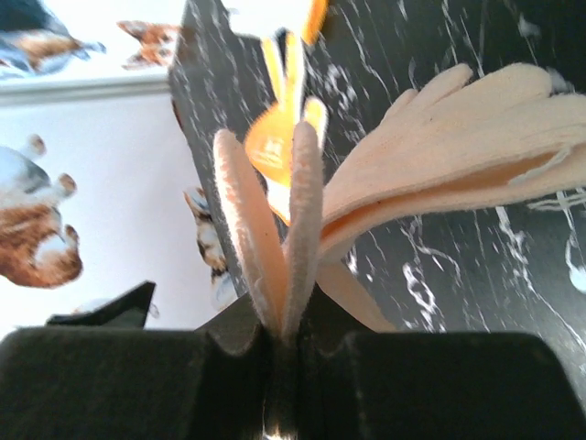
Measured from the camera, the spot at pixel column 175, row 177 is 84.0 centimeters away.
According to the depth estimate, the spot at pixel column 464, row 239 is 25.3 centimeters from the camera.
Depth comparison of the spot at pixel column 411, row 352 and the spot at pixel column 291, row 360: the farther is the spot at pixel column 291, row 360.
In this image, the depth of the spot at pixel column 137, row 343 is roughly 3.2 centimeters.
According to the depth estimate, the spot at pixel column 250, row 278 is 9.0 centimeters from the camera.
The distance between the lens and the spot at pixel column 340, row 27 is 30.5 centimeters.
